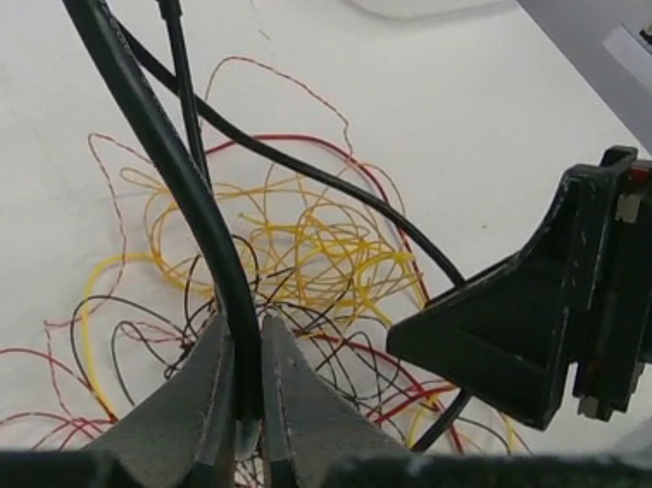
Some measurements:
Estimate the real-world distance between the point at (352,173) and the point at (513,338). In cm, please. Digits only.
28.6

the camera and the point at (7,438) more than 70 centimetres apart? Answer yes or no.
No.

What's the z-distance of the point at (352,173) from the camera? In cm, please. Digits only.
53.7

Find the distance between the point at (50,321) and the camera. In cm, please. Digits only.
39.3

in the picture how much farther away the point at (532,200) is than the point at (351,225)
In cm, please. Digits only.
8.6

So how much further back is the point at (181,238) than the point at (513,338), then? In cm, please. Digits only.
17.9

For the log: distance between the point at (7,438) and the point at (181,238)? In cm, please. Digits only.
16.6

The point at (50,321) from the point at (351,225), distance? In cm, please. Digits only.
22.4

